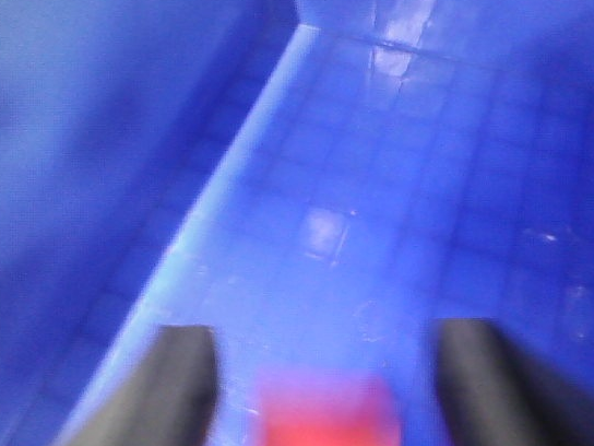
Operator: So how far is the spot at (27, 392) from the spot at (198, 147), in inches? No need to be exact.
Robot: It's about 7 inches.
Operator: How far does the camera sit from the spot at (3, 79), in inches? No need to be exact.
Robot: Roughly 8 inches from the viewpoint.
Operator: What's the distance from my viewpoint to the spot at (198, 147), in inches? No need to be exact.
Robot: Roughly 15 inches.
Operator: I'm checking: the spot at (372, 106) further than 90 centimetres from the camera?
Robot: No
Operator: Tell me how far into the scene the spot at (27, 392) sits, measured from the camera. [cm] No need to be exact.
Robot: I'd estimate 28 centimetres.
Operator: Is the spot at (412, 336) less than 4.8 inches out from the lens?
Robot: No
